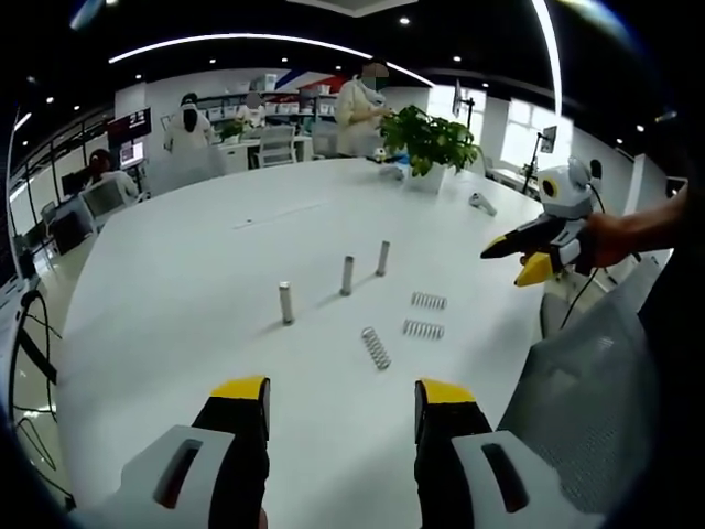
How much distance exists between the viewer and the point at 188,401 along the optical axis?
0.572 feet

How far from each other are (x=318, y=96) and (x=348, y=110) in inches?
112.98

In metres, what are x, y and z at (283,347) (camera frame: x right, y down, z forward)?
(-0.071, 0.084, 0.250)

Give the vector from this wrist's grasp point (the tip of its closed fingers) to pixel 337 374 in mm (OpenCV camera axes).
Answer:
(-12, 47, 113)

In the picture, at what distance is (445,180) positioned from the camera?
1.108 m

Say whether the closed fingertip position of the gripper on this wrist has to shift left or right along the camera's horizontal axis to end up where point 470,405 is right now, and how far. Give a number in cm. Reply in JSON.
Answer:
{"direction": "right", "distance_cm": 4.8}

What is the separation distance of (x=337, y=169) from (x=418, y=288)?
0.865 m

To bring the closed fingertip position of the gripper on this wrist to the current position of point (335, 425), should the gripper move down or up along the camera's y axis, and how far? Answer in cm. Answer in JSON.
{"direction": "down", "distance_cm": 8.2}

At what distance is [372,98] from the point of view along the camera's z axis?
1321 millimetres

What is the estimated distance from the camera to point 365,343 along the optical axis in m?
0.264

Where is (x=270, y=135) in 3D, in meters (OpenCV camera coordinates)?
(-0.955, -1.751, 2.456)

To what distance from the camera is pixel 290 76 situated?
400.7 centimetres

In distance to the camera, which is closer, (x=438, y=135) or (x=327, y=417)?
(x=327, y=417)

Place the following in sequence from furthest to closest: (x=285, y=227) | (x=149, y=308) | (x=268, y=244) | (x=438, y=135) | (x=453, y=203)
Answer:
(x=453, y=203) > (x=438, y=135) > (x=285, y=227) > (x=268, y=244) > (x=149, y=308)

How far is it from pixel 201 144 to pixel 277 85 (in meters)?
3.853

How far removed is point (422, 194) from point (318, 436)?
82.0 centimetres

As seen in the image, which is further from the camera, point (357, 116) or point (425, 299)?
point (357, 116)

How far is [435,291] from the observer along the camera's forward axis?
0.351 metres

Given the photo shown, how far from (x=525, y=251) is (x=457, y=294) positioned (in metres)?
0.133

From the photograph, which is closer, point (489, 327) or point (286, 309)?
point (286, 309)

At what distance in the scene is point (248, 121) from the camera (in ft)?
10.322

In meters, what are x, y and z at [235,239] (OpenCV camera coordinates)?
(-0.227, -0.070, 0.437)

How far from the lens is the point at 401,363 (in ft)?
0.801

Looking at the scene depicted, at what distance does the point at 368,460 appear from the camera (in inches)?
6.13

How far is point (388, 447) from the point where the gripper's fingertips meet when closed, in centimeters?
11.7

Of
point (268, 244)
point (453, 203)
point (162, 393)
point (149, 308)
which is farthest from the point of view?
point (453, 203)

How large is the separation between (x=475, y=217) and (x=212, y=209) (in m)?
0.815
